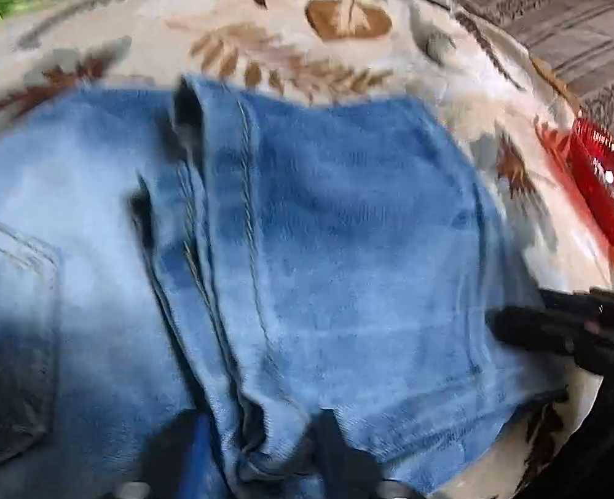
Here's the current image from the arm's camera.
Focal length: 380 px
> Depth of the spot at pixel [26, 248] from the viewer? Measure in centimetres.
The spot at pixel [26, 248] sits about 10.8 centimetres away.
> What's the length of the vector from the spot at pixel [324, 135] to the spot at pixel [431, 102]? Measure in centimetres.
I get 15.0 centimetres.
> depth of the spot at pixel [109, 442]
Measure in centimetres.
9.1 centimetres or so.
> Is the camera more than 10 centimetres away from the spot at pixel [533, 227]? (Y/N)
Y
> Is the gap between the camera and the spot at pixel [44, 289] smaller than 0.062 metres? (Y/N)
N
